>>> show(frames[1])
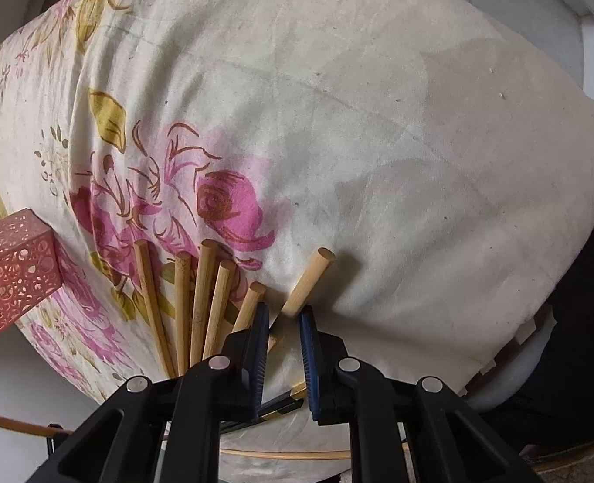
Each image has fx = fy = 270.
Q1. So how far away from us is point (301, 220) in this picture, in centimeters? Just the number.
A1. 10.6

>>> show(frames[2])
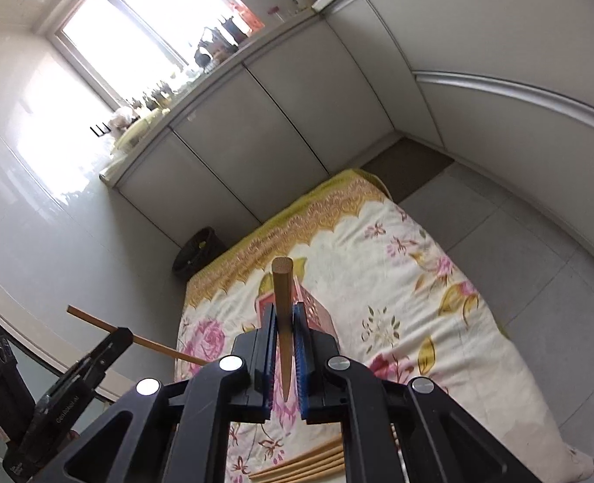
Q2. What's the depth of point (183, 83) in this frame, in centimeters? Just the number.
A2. 135.3

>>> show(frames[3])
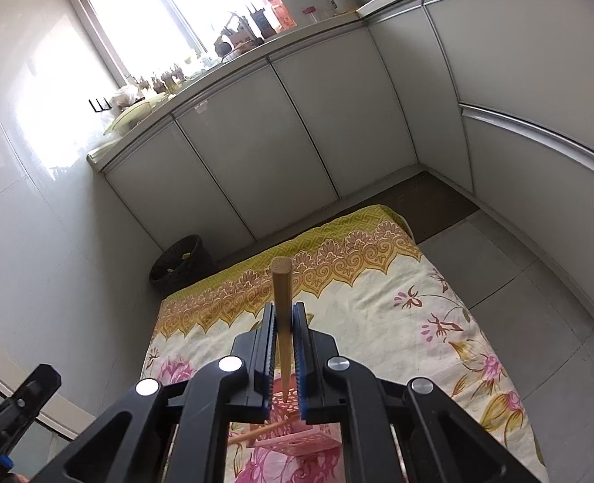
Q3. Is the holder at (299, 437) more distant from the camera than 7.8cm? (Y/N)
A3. Y

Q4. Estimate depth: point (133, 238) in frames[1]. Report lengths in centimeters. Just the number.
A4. 13.6

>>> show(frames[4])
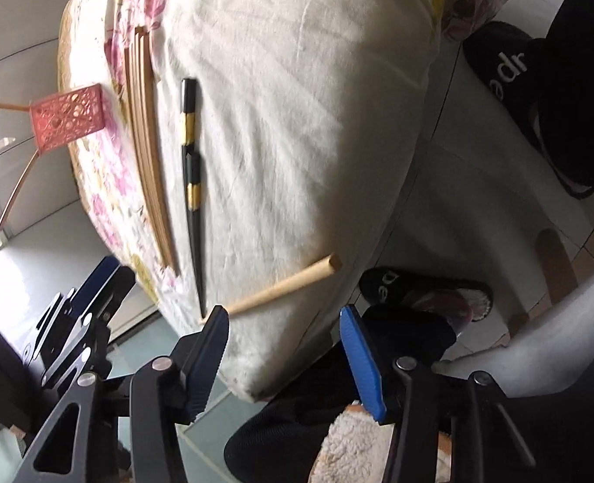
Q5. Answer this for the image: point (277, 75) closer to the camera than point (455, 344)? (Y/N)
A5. Y

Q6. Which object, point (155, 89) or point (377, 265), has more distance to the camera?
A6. point (377, 265)

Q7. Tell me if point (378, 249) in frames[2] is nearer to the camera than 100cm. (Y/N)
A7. Y

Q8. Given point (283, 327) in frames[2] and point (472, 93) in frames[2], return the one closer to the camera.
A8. point (283, 327) in frames[2]

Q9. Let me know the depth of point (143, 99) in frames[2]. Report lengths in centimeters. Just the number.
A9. 131.3

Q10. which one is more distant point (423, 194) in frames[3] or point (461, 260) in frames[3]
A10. point (423, 194) in frames[3]

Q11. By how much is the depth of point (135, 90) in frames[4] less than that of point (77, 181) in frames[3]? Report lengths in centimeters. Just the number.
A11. 58.1

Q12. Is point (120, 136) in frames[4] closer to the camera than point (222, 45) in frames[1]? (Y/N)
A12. N

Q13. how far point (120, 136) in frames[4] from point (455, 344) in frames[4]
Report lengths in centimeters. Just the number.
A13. 61.8

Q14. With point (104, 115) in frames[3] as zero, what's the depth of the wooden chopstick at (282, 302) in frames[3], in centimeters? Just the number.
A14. -89.4

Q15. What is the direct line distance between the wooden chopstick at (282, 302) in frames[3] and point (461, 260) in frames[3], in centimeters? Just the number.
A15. 79.4

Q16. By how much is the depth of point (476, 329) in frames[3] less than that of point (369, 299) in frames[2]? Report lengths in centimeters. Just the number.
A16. 11.8

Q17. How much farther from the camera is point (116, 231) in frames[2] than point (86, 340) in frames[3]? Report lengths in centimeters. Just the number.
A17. 38.1

